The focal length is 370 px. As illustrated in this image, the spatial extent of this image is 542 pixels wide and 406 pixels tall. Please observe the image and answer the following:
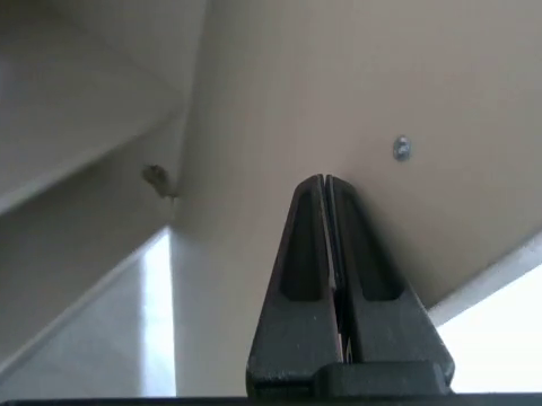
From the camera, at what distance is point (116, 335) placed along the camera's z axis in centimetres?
69.8

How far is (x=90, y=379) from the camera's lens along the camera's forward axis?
64.4 centimetres

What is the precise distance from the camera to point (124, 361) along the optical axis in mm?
677

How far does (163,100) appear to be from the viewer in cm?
48.7

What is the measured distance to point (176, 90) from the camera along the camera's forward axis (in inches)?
19.67

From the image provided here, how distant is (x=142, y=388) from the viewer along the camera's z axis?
26.09 inches
